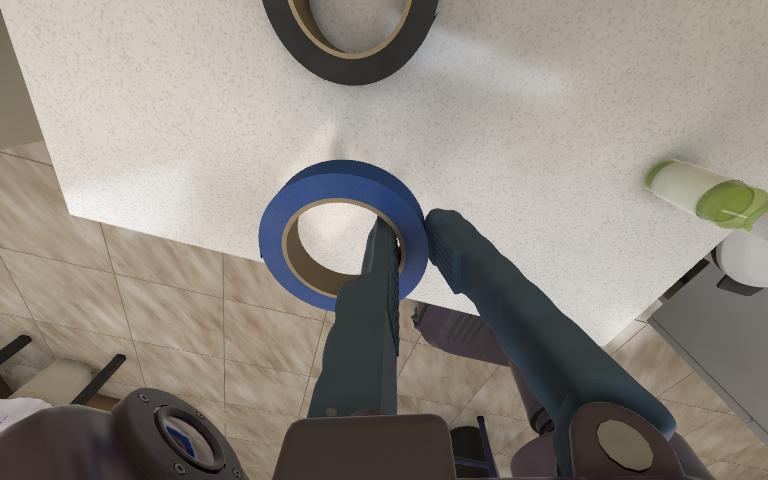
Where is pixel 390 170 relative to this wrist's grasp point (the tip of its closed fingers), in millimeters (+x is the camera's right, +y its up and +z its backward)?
(-2, 64, -87)

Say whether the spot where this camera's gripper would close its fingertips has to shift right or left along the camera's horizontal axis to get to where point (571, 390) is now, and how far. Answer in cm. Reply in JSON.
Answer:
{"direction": "right", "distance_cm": 4.8}

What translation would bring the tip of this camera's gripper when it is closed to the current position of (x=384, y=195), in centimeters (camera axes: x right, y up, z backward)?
(-0.9, 2.0, 3.8)

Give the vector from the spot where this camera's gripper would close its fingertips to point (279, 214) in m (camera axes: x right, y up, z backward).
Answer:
(-0.073, 0.009, 0.028)

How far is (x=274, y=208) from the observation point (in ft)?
0.57

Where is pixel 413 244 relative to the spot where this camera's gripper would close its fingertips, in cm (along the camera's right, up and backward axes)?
(1.0, -0.9, 2.1)

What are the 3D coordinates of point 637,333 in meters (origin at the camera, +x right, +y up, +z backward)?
(0.929, -0.343, -1.048)

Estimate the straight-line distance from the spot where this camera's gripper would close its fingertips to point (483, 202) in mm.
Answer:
144

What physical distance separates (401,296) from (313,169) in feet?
0.35

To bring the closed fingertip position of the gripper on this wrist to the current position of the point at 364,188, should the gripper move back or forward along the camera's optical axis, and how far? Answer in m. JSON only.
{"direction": "back", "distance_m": 0.040}

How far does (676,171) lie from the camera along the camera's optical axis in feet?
0.83

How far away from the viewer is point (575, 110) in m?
0.26

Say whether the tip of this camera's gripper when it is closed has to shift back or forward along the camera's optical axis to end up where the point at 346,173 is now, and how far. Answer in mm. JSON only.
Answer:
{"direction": "back", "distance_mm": 43}

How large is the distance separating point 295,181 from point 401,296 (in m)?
0.11

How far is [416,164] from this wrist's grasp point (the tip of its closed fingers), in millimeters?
110

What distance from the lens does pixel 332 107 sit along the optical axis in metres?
0.26

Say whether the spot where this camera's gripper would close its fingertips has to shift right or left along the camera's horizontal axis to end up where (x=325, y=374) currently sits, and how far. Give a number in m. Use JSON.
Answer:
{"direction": "left", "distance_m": 0.028}

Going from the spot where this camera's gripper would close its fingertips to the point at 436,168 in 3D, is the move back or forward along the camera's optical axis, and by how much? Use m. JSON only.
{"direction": "forward", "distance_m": 0.084}

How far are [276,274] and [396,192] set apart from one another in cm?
10.5

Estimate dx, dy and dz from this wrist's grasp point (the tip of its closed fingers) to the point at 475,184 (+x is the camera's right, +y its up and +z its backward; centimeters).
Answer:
(8.5, 5.1, -9.1)
